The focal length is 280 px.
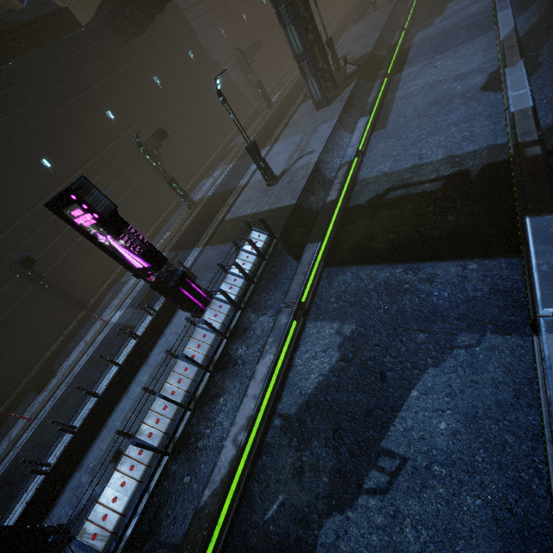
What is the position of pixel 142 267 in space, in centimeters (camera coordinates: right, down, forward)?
(-457, -31, 940)

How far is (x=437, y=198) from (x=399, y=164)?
134 inches

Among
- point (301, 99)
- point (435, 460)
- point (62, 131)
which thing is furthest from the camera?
point (301, 99)

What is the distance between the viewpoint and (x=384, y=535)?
5.38 meters

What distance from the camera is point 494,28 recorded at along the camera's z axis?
1658 cm

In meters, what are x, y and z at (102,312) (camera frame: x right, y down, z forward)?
(-10.53, 2.17, 16.72)

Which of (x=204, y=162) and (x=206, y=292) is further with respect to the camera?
(x=204, y=162)

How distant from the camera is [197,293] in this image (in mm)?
10117

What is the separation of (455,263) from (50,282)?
69.7 feet

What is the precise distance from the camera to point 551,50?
38.2 feet

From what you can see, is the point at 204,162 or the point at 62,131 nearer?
the point at 62,131

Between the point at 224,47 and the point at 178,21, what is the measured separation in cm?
589

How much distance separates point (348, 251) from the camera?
10.8 m

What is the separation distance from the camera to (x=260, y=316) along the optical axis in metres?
10.3

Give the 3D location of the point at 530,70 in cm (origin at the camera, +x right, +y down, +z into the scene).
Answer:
(1112, -901, 1209)

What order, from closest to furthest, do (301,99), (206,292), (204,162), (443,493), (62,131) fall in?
(443,493)
(206,292)
(62,131)
(301,99)
(204,162)

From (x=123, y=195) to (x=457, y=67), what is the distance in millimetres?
23269

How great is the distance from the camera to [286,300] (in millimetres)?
9820

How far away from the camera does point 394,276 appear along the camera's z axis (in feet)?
29.7

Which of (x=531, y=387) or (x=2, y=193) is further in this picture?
(x=2, y=193)

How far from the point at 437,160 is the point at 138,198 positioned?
814 inches

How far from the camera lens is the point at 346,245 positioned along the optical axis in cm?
1110

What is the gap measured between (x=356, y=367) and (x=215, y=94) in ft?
101
